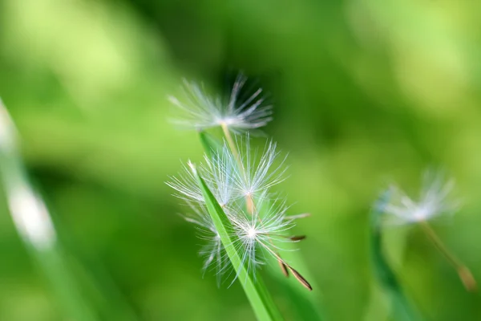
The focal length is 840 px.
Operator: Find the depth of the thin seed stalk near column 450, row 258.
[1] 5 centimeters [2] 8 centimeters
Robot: [2]
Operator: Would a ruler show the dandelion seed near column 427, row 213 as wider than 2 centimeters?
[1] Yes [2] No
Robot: [2]
